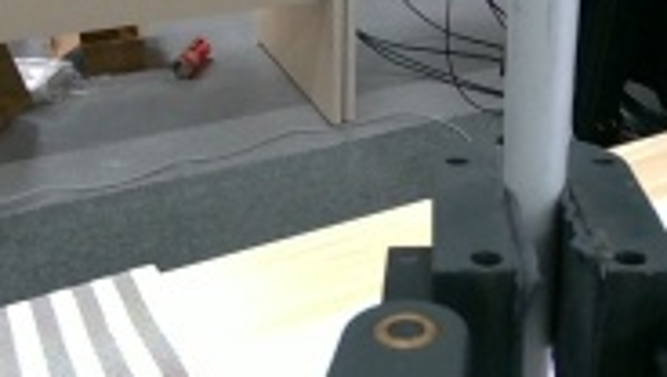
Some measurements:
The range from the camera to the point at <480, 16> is 232.9 centimeters.
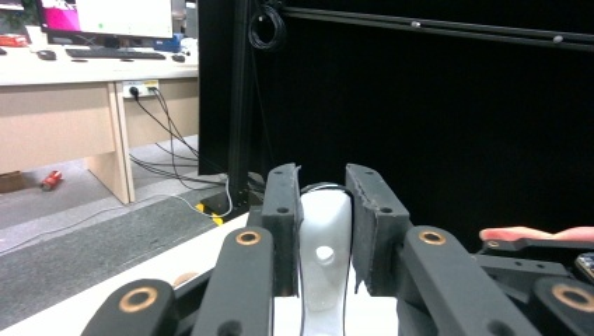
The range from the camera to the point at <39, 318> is 37.9 centimeters.
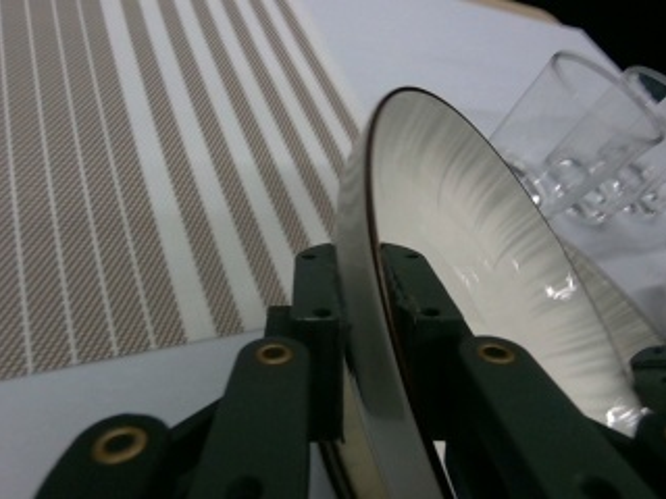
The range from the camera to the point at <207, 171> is 21.8 centimeters.
